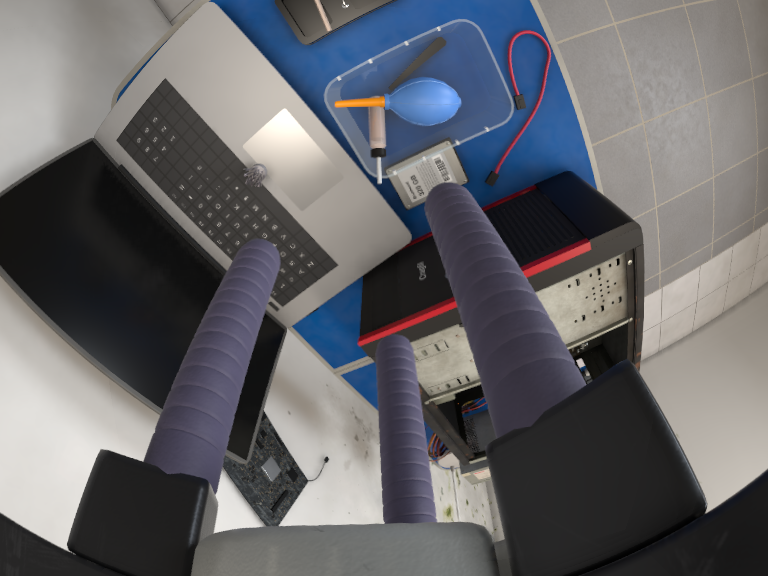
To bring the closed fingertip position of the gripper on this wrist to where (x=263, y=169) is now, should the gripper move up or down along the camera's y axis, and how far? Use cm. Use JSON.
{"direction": "up", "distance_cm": 14.1}

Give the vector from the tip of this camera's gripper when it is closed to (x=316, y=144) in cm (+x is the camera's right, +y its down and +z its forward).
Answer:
(-7.8, -17.2, 27.7)

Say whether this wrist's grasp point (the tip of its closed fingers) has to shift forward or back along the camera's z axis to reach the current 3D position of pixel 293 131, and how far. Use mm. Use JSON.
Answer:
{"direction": "forward", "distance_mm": 265}

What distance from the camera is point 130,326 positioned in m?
0.326

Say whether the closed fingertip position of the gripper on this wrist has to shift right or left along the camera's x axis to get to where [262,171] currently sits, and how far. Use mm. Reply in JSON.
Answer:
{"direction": "left", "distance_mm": 143}

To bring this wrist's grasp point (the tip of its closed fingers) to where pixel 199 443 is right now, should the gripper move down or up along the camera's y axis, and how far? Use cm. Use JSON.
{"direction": "down", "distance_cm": 3.9}

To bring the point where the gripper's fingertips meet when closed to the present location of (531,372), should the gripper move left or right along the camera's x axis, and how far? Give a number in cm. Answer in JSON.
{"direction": "right", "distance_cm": 2.9}

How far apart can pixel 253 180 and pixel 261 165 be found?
0.091 ft

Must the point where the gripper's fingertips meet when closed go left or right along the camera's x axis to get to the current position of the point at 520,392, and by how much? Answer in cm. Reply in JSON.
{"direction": "right", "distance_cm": 2.7}

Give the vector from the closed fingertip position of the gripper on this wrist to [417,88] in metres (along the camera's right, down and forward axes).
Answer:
(0.045, -0.218, 0.219)

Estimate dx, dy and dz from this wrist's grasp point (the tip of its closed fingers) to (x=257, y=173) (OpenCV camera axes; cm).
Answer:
(-15.0, -13.4, 26.8)

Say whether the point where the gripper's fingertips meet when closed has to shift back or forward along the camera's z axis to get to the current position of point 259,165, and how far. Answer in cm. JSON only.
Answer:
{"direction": "forward", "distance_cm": 27.3}

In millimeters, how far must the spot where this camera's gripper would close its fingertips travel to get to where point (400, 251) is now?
401

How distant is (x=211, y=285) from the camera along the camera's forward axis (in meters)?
0.462

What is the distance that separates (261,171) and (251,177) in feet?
0.068

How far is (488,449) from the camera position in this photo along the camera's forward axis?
0.047 m

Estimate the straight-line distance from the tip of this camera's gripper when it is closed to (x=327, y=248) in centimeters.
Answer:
36.7

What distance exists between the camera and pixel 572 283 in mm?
392

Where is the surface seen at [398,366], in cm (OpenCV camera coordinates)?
(0.6, 3.1, 14.0)
